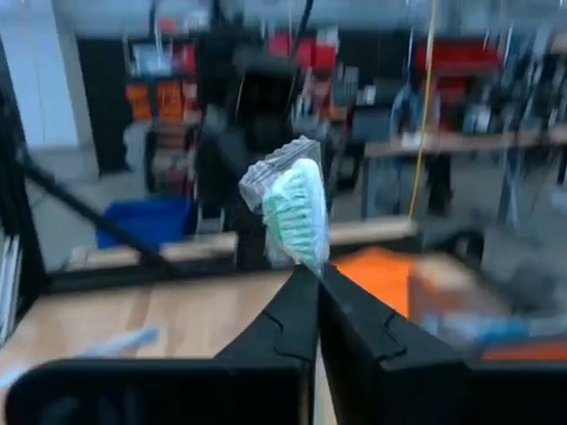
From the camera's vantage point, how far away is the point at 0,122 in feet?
1.727

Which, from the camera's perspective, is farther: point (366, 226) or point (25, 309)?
point (366, 226)

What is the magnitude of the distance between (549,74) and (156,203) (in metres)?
3.750

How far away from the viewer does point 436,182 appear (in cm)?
325.4

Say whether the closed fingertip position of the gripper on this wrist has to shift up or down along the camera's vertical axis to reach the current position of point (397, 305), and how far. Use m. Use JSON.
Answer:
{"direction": "down", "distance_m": 0.120}

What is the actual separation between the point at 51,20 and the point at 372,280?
17.948 feet

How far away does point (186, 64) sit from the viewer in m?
2.400

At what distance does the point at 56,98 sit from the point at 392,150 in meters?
4.473

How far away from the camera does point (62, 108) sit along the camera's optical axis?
482.2 cm

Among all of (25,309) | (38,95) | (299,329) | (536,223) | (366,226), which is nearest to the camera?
(299,329)

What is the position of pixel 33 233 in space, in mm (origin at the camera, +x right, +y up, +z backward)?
(-395, -33, -592)

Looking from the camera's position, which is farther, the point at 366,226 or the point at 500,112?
the point at 500,112

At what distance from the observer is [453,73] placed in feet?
13.722

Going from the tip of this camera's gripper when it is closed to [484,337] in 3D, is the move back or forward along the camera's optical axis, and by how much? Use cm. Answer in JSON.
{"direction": "forward", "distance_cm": 28.8}

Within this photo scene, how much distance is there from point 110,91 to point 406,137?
3316 millimetres

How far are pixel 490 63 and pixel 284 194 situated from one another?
4.905m

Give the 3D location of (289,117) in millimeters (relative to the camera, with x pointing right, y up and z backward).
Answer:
(5, 82, -329)

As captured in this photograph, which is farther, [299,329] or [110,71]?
[110,71]

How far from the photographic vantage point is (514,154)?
2856mm

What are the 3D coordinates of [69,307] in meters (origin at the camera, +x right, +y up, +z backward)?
(-0.339, -0.150, -0.593)

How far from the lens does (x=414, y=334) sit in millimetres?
66

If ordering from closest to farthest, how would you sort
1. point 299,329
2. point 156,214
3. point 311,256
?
point 299,329, point 311,256, point 156,214

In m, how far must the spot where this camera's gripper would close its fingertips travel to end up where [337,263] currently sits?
0.590

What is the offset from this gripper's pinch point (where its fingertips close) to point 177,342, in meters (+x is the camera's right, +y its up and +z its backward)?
(-0.151, -0.157, -0.402)

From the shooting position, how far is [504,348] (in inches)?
15.42

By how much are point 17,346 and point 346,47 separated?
4579mm

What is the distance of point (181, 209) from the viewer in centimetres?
244.9
